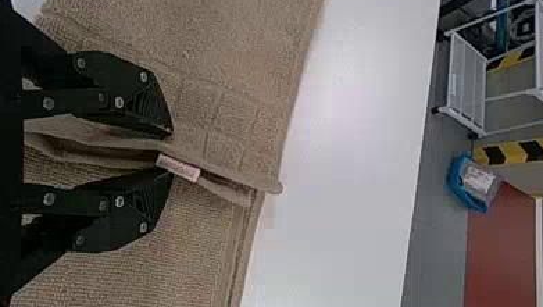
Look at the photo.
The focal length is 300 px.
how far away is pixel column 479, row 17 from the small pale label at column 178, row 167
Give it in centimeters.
roughly 260.8cm

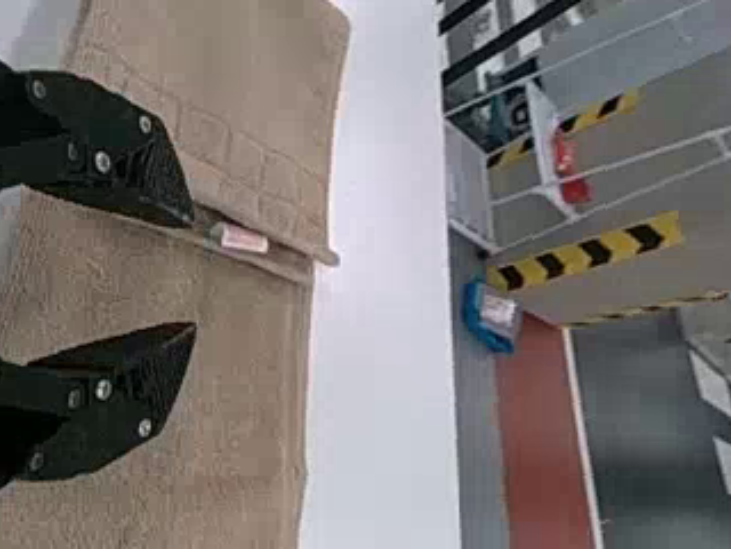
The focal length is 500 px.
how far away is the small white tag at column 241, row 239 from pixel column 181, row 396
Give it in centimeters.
roughly 8.9cm

